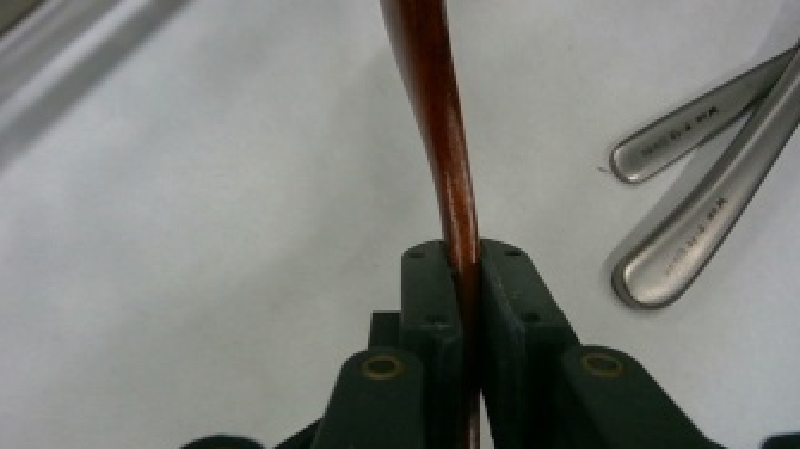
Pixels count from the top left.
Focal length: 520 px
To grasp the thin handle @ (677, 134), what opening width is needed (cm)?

The thin handle @ (677, 134) is roughly 1.2 centimetres across.

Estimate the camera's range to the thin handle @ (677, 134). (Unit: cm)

The camera is separated from the thin handle @ (677, 134) by 15.3 centimetres.

